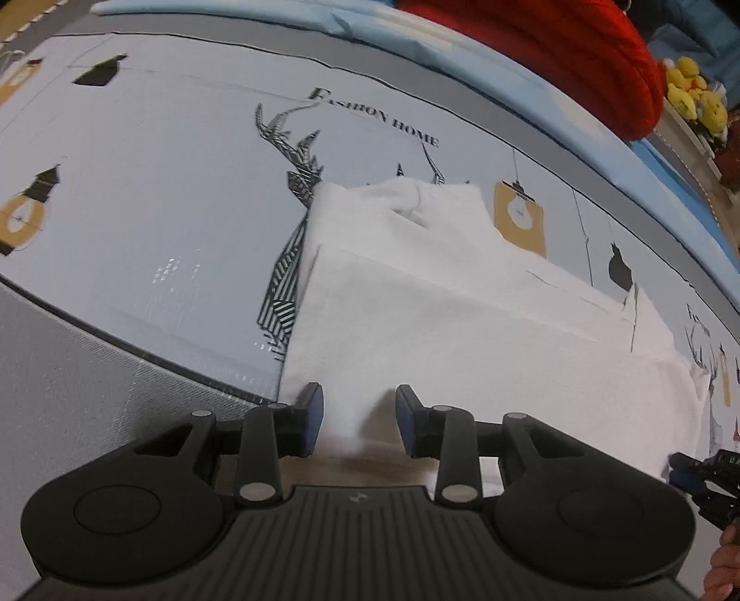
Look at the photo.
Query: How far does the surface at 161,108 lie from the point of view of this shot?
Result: 21.1 cm.
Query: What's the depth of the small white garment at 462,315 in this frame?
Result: 19.8 cm.
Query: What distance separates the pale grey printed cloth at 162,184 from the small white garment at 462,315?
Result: 20.9 cm.
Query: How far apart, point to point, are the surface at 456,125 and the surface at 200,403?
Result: 32.7 cm.
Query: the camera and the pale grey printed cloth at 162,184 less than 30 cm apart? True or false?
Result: True.
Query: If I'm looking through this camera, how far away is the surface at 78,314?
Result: 14.6 cm.
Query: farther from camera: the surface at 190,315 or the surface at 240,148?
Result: The surface at 240,148.
